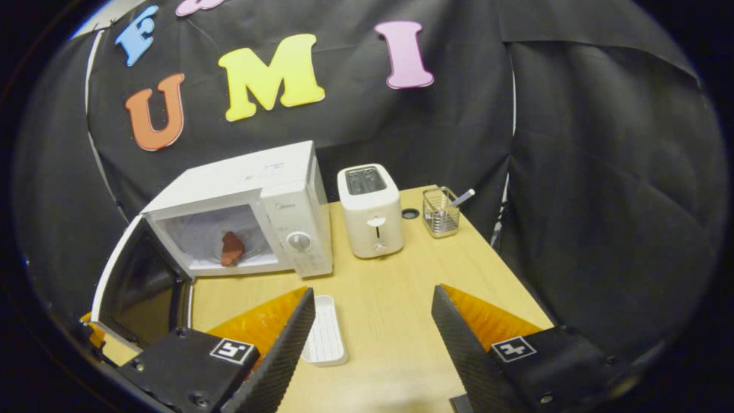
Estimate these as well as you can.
* **distant one of the spot at pixel (x=482, y=100), the spot at pixel (x=272, y=41):** The spot at pixel (x=482, y=100)
* **range to the spot at pixel (x=247, y=289):** 47 cm
* **the spot at pixel (x=564, y=227) depth (from camera):** 65 cm
* **the spot at pixel (x=492, y=98) z distance from camera:** 73 cm
* **depth reading for the spot at pixel (x=318, y=96):** 70 cm
* **distance the spot at pixel (x=482, y=100) to the spot at pixel (x=492, y=98):** 5 cm
* **camera-to-spot at pixel (x=416, y=137) distance:** 80 cm
